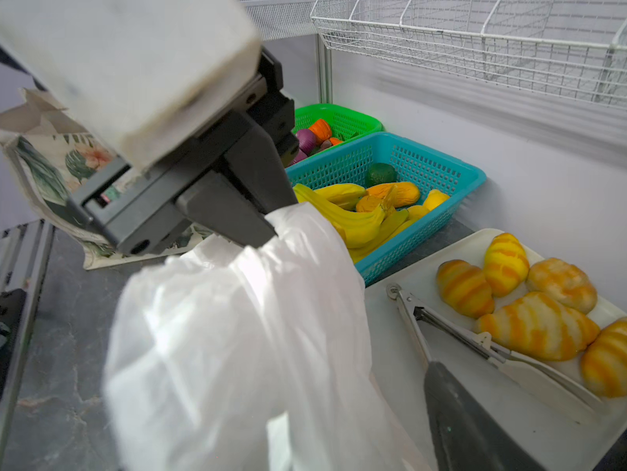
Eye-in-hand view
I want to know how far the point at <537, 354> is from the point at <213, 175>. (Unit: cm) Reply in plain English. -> It comes to 40.1 centimeters.
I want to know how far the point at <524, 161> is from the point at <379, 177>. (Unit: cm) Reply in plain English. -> It comes to 25.3 centimeters.
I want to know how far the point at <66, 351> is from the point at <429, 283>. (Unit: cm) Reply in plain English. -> It comes to 53.5 centimeters.
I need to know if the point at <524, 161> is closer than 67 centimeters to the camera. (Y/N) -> Y
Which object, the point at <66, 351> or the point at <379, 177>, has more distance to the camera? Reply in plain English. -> The point at <379, 177>, by depth.
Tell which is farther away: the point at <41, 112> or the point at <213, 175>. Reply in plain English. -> I'd go with the point at <41, 112>.
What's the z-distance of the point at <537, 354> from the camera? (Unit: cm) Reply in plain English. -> About 30.5 centimeters.
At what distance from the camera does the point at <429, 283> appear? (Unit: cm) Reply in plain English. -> 40.9 centimeters or so.
